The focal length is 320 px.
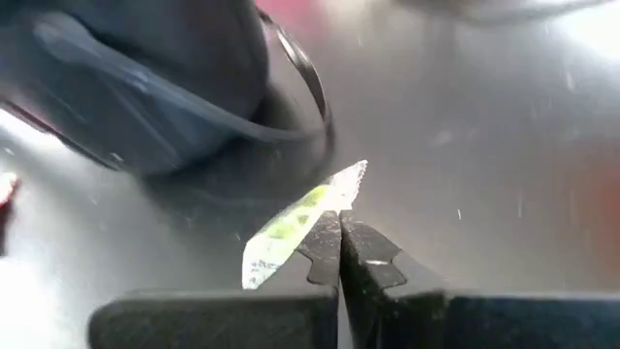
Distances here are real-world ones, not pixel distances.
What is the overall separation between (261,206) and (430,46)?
0.559 ft

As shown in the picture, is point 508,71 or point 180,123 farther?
point 508,71

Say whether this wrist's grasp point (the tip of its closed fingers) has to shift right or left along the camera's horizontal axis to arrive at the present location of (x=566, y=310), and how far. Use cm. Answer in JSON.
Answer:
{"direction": "right", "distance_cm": 1.9}

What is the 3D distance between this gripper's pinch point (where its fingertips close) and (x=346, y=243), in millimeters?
25

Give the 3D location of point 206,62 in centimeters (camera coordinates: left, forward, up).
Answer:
(4.9, 15.3, 5.4)

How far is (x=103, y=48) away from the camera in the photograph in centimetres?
12.0

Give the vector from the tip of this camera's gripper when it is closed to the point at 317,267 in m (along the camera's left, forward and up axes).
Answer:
(0.009, -0.044, -0.001)

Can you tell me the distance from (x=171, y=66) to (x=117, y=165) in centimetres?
8.0

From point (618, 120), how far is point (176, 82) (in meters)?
0.223

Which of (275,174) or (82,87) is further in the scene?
(275,174)

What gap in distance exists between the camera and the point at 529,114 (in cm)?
17.7

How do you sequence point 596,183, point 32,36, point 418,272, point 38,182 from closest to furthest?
point 418,272 → point 32,36 → point 596,183 → point 38,182

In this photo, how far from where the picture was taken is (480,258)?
0.464 ft

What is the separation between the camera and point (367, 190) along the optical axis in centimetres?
17.6

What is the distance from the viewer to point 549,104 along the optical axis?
177 mm

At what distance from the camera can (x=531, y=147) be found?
166mm

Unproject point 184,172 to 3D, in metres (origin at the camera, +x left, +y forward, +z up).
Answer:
(0.087, 0.221, 0.000)

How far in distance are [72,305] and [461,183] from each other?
23.1 centimetres

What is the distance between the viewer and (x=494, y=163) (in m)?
0.166

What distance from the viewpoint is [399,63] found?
0.229 metres

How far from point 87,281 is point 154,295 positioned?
0.202 meters

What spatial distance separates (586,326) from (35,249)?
28.9 cm

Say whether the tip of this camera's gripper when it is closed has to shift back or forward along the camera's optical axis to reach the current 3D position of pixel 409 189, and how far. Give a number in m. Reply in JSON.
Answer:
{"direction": "forward", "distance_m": 0.061}

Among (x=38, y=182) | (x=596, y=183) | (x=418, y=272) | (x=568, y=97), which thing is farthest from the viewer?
(x=38, y=182)

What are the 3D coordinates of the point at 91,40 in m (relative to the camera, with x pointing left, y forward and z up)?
(0.082, 0.117, 0.050)

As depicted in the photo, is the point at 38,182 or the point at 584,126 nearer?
the point at 584,126

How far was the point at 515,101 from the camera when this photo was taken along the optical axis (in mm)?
185
